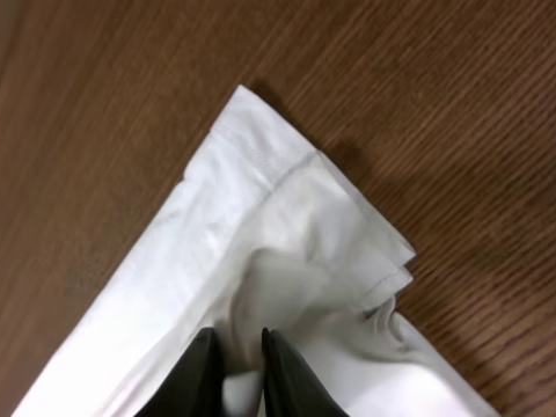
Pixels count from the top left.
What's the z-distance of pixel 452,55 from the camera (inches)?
About 5.1 in.

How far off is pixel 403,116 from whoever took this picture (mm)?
About 138 mm.

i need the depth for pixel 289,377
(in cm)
About 6.7 cm.

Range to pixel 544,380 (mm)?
About 117 mm.

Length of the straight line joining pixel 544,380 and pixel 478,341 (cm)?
About 1.9 cm.

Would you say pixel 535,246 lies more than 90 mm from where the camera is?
Yes.

